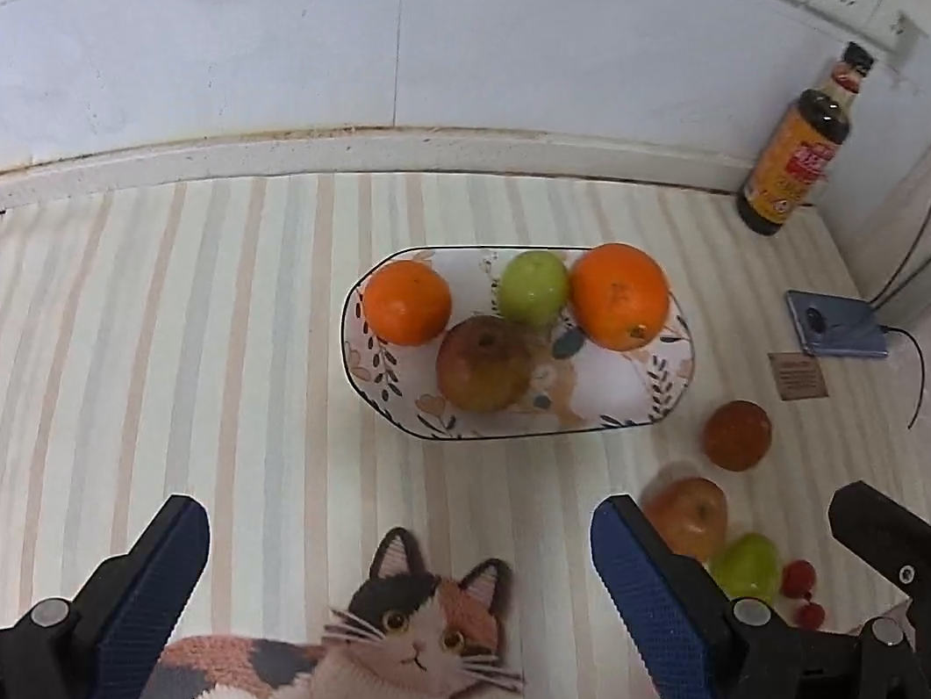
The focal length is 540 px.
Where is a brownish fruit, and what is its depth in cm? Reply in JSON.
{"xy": [483, 357], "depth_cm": 33.5}
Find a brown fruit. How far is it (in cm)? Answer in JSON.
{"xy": [688, 512], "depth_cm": 29.8}
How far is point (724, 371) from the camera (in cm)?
41.0
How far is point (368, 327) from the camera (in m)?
0.391
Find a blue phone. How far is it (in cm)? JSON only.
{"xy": [834, 326], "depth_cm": 43.4}
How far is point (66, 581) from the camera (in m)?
0.308
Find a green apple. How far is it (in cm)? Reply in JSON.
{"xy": [532, 298], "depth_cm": 37.1}
